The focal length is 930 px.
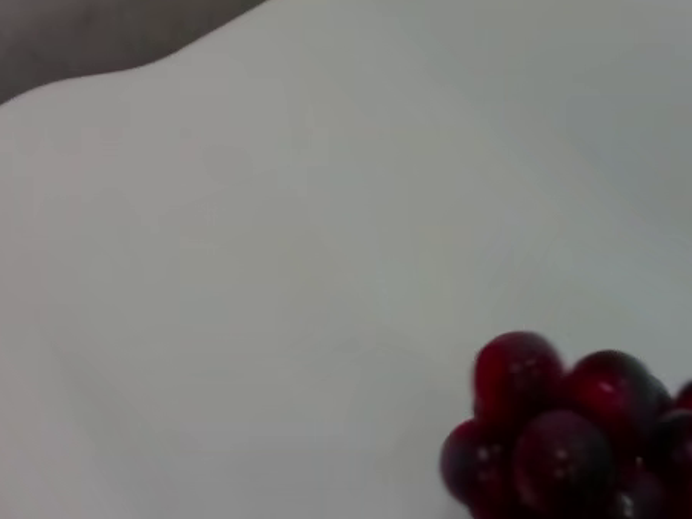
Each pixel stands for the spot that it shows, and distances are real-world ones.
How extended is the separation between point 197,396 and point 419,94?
13.0cm

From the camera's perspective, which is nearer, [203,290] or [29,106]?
[203,290]

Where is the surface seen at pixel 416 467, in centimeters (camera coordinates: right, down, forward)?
(1.8, 5.4, 23.8)

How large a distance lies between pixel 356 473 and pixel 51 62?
229mm

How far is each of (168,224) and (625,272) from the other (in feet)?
0.474

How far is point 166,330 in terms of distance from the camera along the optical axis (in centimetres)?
28.0

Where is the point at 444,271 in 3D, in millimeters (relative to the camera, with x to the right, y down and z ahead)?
(29, 3, 274)

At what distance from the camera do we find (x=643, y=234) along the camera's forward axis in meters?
0.269

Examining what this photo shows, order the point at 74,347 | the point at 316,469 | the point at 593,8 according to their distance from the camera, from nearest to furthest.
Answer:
the point at 316,469 → the point at 74,347 → the point at 593,8

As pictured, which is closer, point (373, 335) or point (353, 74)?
point (373, 335)

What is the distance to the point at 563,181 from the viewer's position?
286 millimetres

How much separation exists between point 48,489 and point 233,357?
61mm

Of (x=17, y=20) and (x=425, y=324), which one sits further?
(x=17, y=20)

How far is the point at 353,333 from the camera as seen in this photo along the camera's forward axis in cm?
26.6

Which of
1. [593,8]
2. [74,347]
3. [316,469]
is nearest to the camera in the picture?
[316,469]

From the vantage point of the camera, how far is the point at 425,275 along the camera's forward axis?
0.900ft

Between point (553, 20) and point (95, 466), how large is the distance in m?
0.212

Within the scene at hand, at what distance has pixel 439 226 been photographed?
285 millimetres

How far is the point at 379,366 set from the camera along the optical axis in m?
0.258

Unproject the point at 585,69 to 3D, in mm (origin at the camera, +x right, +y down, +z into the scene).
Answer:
(79, -63, 313)

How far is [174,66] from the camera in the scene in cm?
35.4

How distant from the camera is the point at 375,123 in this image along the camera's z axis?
1.041 feet

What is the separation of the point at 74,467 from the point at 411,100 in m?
0.161
